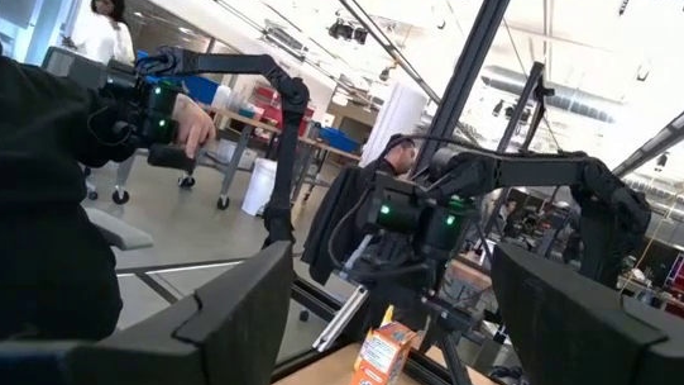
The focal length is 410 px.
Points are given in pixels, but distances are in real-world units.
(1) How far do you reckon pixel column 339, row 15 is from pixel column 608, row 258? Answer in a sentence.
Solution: They're about 5.25 meters apart.
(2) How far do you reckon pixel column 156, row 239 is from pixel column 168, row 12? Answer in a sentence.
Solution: They're about 3.29 meters apart.
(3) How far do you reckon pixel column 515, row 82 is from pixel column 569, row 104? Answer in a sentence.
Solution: They're about 0.64 meters apart.
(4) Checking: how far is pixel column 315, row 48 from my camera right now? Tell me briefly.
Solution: Roughly 5.40 meters from the viewpoint.
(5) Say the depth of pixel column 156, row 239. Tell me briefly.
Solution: About 3.07 meters from the camera.
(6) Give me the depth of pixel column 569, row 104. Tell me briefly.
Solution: Around 4.45 meters.
